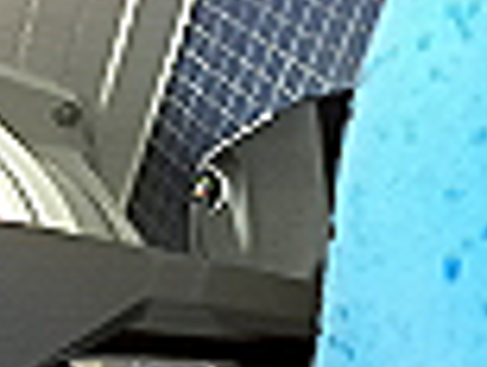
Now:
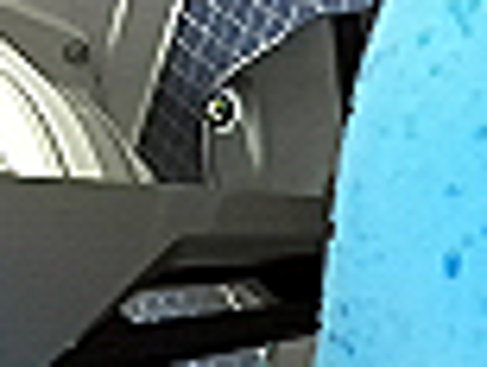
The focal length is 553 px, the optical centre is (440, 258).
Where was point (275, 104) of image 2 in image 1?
[261, 186]
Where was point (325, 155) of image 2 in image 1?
[311, 240]
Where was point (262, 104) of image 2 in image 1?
[249, 185]
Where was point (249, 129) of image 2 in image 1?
[237, 209]
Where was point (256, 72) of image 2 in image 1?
[242, 152]
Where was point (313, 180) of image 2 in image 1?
[301, 262]
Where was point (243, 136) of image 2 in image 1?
[230, 215]
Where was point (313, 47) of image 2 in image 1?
[298, 132]
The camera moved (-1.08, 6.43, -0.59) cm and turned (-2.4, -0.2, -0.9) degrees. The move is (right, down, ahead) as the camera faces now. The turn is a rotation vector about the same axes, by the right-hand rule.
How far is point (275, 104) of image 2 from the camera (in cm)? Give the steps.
In image 1: (261, 186)
Lens distortion: small
With the camera's turn undone = (261, 186) rotated by (2.4, 0.2, 0.9) degrees = (263, 160)
Shift in y = 160 - 104 = 56 px
Pixels from centre = 160 - 258 = -98 px
Depth = (focal length * move down - pixels from centre * move ahead) / shift = (553 * 6.43 - (-98) * (-0.59)) / 56 = (3555.79 - 57.82) / 56 = 3497.97 / 56 = 62.5 cm
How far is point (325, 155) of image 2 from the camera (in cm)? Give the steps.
In image 1: (311, 240)
Lens distortion: small
With the camera's turn undone = (311, 240) rotated by (2.4, 0.2, 0.9) degrees = (313, 215)
Shift in y = 215 - 155 = 60 px
Pixels from centre = 215 - 258 = -43 px
Depth = (focal length * move down - pixels from centre * move ahead) / shift = (553 * 6.43 - (-43) * (-0.59)) / 60 = (3555.79 - 25.37) / 60 = 3530.42 / 60 = 58.8 cm
